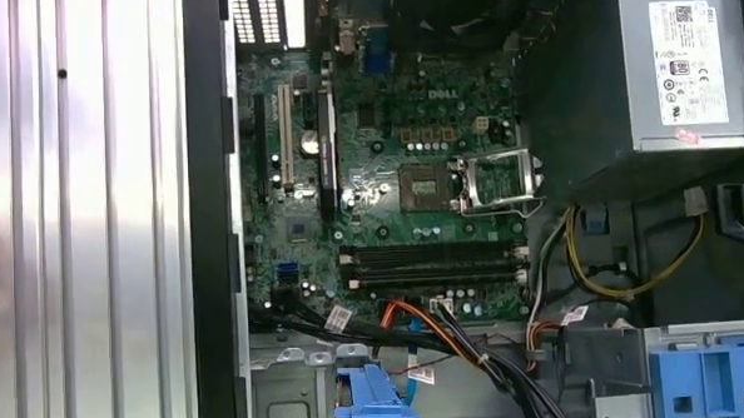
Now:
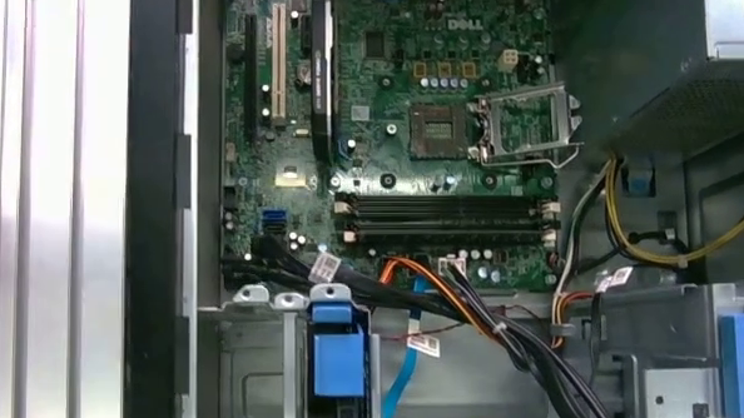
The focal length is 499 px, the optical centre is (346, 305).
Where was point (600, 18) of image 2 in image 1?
[554, 96]
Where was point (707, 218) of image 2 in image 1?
[652, 252]
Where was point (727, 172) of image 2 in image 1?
[664, 216]
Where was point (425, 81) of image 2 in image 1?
[411, 146]
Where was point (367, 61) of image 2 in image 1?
[360, 129]
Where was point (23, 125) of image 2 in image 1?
[61, 194]
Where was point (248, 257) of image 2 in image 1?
[268, 305]
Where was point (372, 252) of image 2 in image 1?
[373, 295]
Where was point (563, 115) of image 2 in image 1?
[528, 174]
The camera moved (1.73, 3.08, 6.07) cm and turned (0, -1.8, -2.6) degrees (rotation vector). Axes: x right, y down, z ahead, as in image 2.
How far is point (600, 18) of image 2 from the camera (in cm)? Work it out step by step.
Same point in image 1: (554, 96)
Lens distortion: small
With the camera's turn undone = (554, 96) rotated by (0, 1.8, 2.6) degrees = (582, 103)
Shift in y = 103 - 18 = 85 px
Pixels from centre = 103 - 305 = -202 px
Depth = (focal length * move down - pixels from centre * move ahead) / shift = (499 * 3.08 - (-202) * 6.07) / 85 = (1536.92 - (-1226.14)) / 85 = 2763.06 / 85 = 32.5 cm
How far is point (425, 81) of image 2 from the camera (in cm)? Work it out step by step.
Same point in image 1: (411, 146)
Lens distortion: small
With the camera's turn undone = (411, 146) rotated by (0, 1.8, 2.6) degrees = (434, 149)
Shift in y = 149 - 81 = 68 px
Pixels from centre = 149 - 305 = -156 px
Depth = (focal length * move down - pixels from centre * move ahead) / shift = (499 * 3.08 - (-156) * 6.07) / 68 = (1536.92 - (-946.92)) / 68 = 2483.84 / 68 = 36.5 cm
